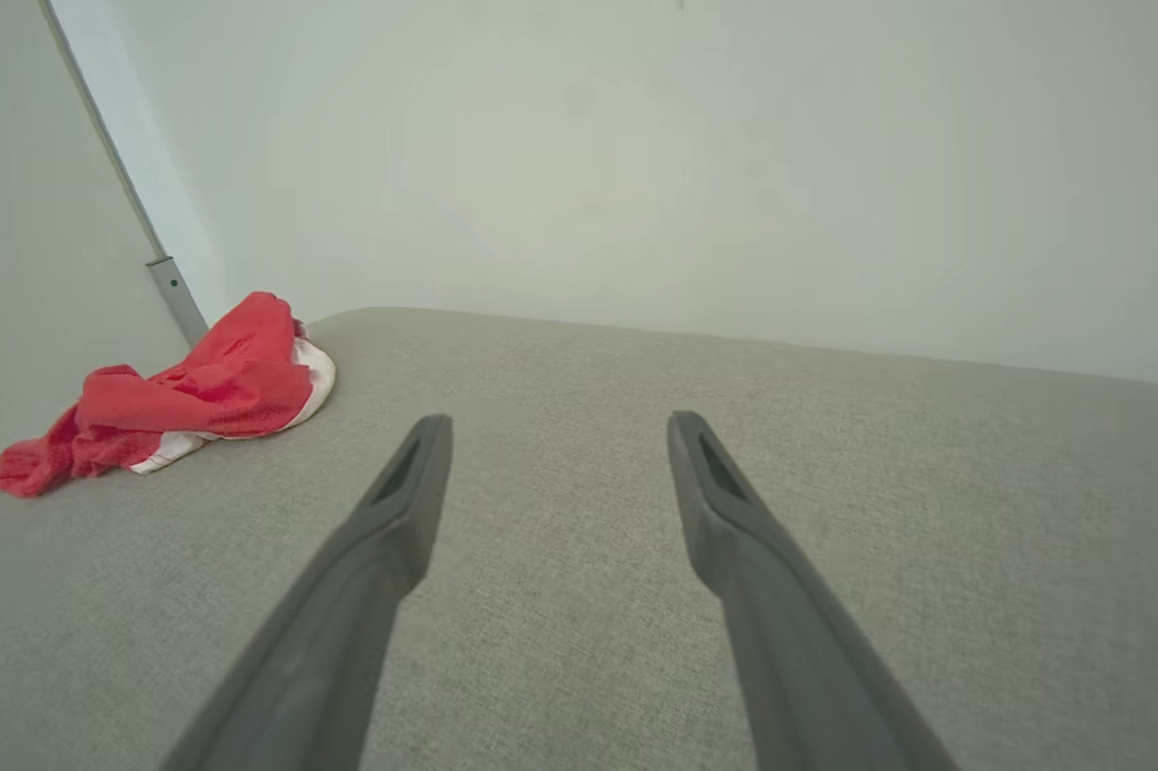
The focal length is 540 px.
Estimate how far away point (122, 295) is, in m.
0.902
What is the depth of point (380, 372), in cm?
42.7
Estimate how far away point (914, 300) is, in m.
0.479
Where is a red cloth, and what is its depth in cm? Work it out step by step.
Pixel: (237, 391)
Opposite edges: (4, 490), (293, 348)
Size in pixels = sqrt((293 - 4)**2 + (490 - 348)**2) = 322 px
Actual size ~ 23.0 cm
Distance from the camera = focal length * actual size / size in pixels = 540 * 23.0 / 322 = 38.6 cm
